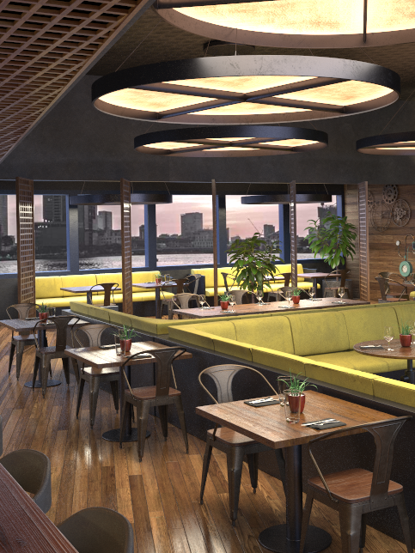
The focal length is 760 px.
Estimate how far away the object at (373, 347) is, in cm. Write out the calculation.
Opposite edges: (360, 347), (383, 346)
Actual span: about 21.1 cm
Apparent span = sqrt((383 - 360)^2 + (347 - 346)^2) = 23 px
Distance = focal length * actual span / apparent span = 760 * 21.1 / 23 = 697.2 cm
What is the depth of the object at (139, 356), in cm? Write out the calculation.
Opposite edges: (128, 356), (152, 355)
Actual span: about 21.1 cm
Apparent span = sqrt((152 - 128)^2 + (356 - 355)^2) = 24 px
Distance = focal length * actual span / apparent span = 760 * 21.1 / 24 = 668.2 cm
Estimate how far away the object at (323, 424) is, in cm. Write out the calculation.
Opposite edges: (305, 426), (342, 421)
Actual span: about 21.2 cm
Apparent span = sqrt((342 - 305)^2 + (426 - 421)^2) = 37 px
Distance = focal length * actual span / apparent span = 760 * 21.2 / 37 = 435.5 cm
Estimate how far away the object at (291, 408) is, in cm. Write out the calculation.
Opposite edges: (289, 390), (289, 422)
Actual span: about 18.8 cm
Apparent span = 422 - 390 = 32 px
Distance = focal length * actual span / apparent span = 760 * 18.8 / 32 = 446.5 cm
